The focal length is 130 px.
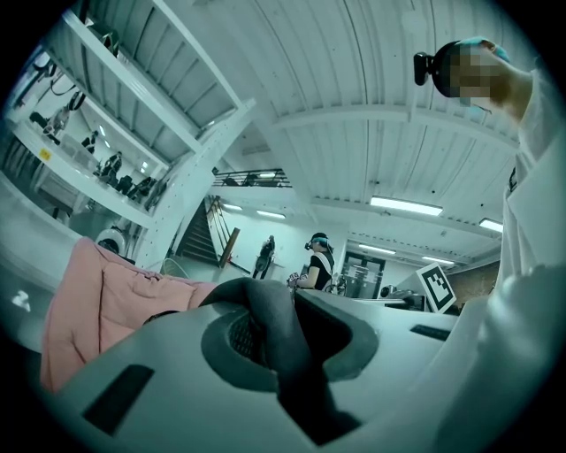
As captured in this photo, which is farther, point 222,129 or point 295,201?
point 295,201

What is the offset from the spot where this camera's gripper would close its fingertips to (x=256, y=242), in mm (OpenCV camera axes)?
(-998, 598, 4505)

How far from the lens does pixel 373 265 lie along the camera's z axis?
16.231ft

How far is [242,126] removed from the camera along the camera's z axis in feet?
3.93

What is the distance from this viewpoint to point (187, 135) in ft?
1.58

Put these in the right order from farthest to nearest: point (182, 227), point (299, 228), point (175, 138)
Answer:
point (299, 228) > point (182, 227) > point (175, 138)

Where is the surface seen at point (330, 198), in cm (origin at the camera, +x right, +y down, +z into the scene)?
(107.8, -61.6, 306.5)

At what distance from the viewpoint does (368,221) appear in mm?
3254

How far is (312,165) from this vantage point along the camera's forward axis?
234.7 centimetres

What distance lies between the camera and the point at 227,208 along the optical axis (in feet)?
17.21

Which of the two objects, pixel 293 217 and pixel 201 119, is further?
pixel 293 217

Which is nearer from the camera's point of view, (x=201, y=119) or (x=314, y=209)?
(x=201, y=119)

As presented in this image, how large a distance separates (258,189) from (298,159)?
7.068 ft

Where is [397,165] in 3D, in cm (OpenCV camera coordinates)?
(165.8, -87.8, 153.3)

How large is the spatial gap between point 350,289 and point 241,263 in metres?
4.56

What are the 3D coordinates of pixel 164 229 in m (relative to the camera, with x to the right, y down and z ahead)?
(-0.895, 0.039, 0.800)

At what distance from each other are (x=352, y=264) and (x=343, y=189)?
4098 millimetres

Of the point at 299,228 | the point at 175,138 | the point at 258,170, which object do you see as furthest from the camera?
the point at 258,170

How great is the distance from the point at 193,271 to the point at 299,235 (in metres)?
3.09

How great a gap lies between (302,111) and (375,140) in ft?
3.41

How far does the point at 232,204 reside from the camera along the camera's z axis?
511.5 centimetres

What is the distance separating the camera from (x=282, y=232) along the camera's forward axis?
4.47m

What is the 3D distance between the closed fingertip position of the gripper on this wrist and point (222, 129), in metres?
0.86

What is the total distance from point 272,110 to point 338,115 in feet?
2.98

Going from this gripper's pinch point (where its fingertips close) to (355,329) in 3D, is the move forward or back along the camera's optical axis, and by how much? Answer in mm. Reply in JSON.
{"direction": "back", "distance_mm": 55}

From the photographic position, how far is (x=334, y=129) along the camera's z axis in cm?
153.5

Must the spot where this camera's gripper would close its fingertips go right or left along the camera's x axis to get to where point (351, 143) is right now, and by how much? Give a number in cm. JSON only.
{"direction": "right", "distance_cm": 93.8}
